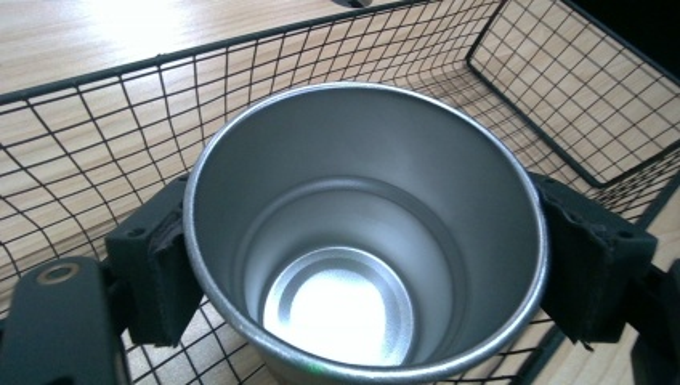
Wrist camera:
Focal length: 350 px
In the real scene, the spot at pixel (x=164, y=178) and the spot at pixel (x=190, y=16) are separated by 0.146 m, point to point.
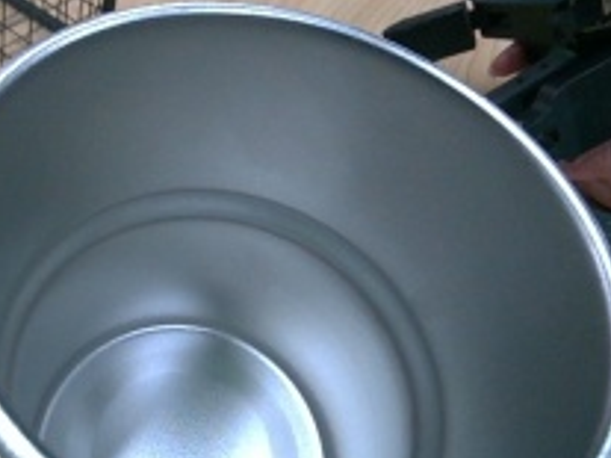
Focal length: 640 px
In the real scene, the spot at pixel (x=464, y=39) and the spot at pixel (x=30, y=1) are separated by 0.203 m, point to point.
